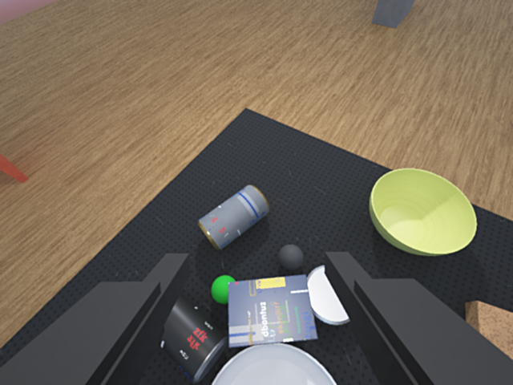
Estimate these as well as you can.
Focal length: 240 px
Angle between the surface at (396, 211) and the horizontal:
0°
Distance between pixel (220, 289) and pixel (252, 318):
12.5 cm
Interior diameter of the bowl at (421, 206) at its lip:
15.2 cm
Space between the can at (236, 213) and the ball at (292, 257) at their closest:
6.6 cm
